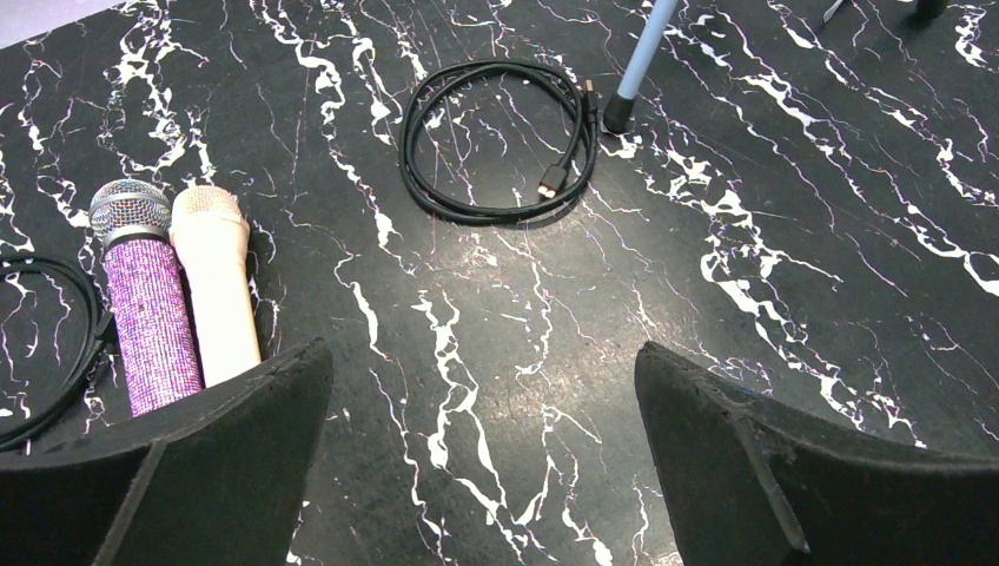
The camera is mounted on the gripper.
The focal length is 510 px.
**For the quickest grab of the cream microphone at (210, 229), should the gripper parked at the left or right edge of the picture be used?
[1] left
[2] right**
[1] left

**Moving sideways at a steady speed, the cream microphone at (210, 229) would exit the picture slowest by heading which way, right or left?
[1] right
[2] left**
[1] right

**Which way should the purple microphone at (130, 205) slide to reach the nearer side edge of the photo, right or left?
[1] left
[2] right**
[1] left

**Sharing only one half of the picture, left or right, which half would mostly leave out the purple microphone at (130, 205)?
[1] right
[2] left**
[1] right

